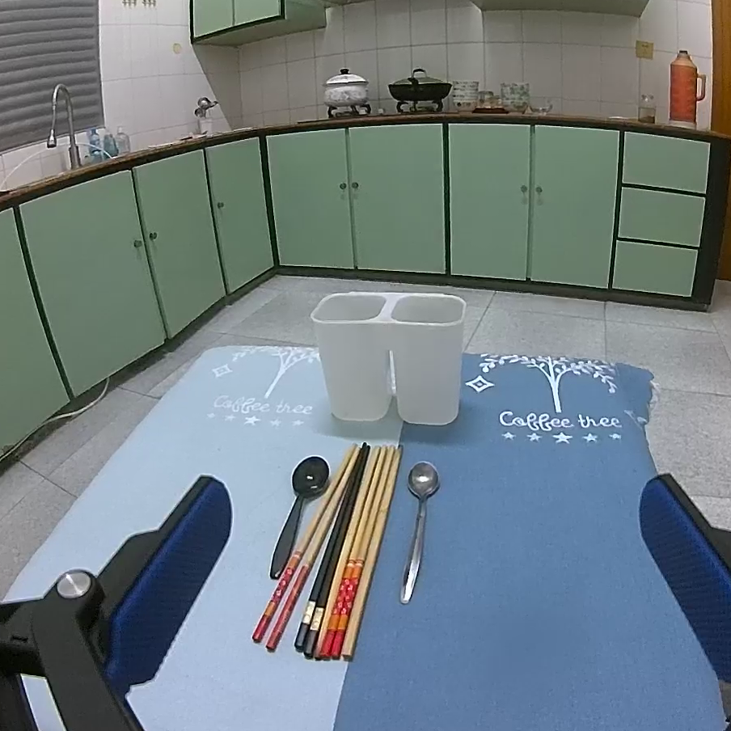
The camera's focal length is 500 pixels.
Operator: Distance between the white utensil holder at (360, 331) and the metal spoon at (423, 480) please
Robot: I get 15.5 centimetres.
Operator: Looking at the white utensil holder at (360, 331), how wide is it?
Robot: My estimate is 14.3 centimetres.
